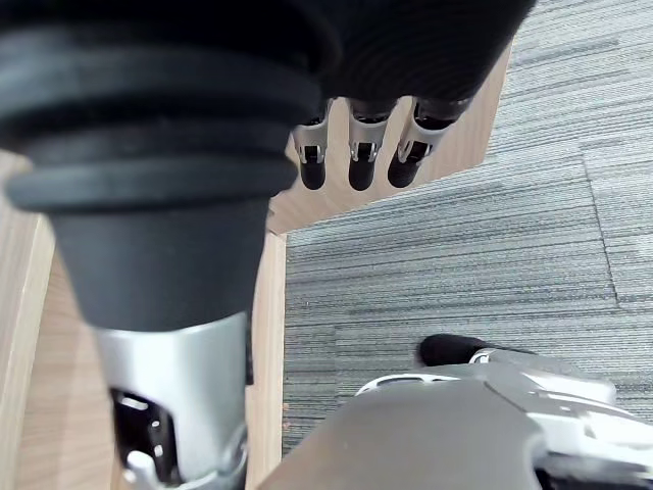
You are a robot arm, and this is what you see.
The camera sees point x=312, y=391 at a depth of 60.9 centimetres.
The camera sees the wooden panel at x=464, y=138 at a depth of 48.8 centimetres.
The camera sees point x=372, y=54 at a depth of 6.5 centimetres.
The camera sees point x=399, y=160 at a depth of 15.3 centimetres.
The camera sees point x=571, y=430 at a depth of 8.7 centimetres.
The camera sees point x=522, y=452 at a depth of 7.7 centimetres.
